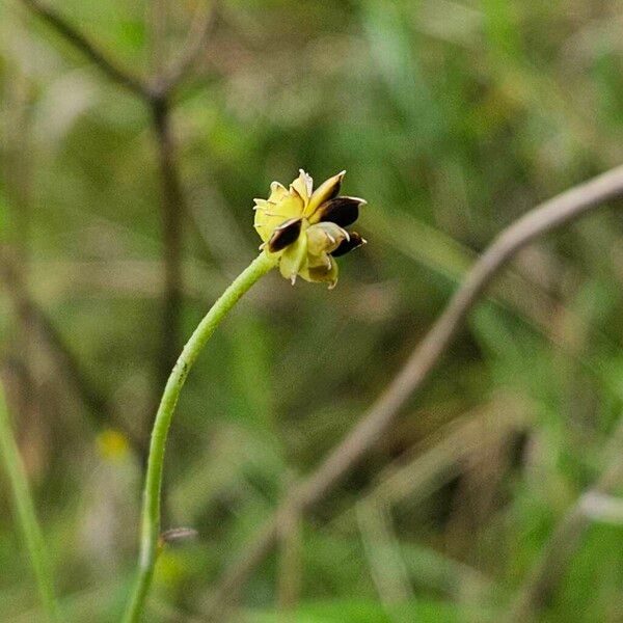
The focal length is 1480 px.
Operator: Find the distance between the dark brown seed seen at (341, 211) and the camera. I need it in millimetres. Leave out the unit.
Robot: 96
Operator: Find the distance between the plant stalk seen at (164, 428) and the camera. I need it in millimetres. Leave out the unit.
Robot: 100
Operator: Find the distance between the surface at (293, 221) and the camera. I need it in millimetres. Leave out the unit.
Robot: 93
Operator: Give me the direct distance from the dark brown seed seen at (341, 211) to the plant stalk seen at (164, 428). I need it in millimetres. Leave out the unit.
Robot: 19
